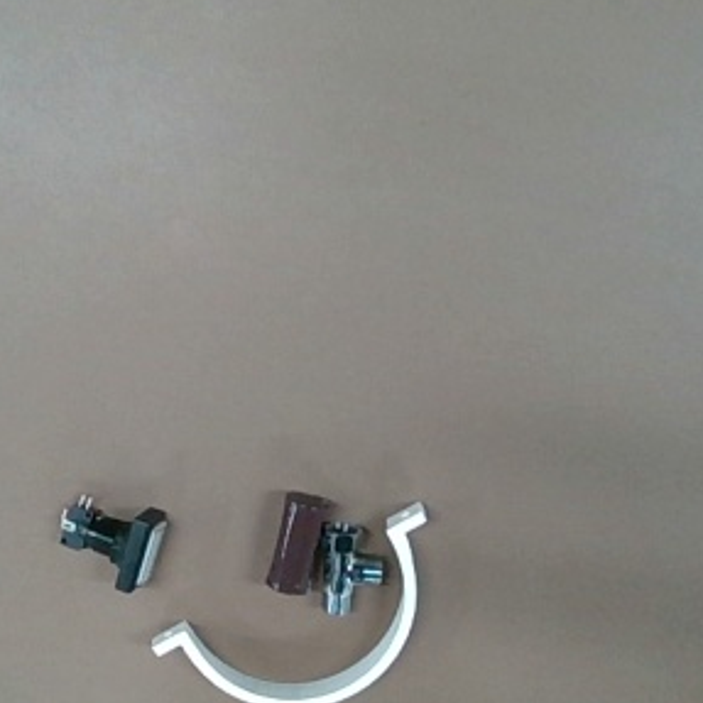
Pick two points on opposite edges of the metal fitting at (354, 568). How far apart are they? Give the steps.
True size ≈ 4.0 cm
Edges: (324, 568), (385, 568)
Size in pixels = 385 - 324 = 61 px
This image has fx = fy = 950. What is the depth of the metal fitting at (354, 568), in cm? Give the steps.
Depth = focal length * true size / size in pixels = 950 * 4.0 / 61 = 62.3 cm
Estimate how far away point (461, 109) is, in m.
0.564
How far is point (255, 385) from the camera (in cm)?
60.5
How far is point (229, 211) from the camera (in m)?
0.583
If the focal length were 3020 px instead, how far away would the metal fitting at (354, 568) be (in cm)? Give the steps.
Depth = focal length * true size / size in pixels = 3020 * 4.0 / 61 = 198.0 cm
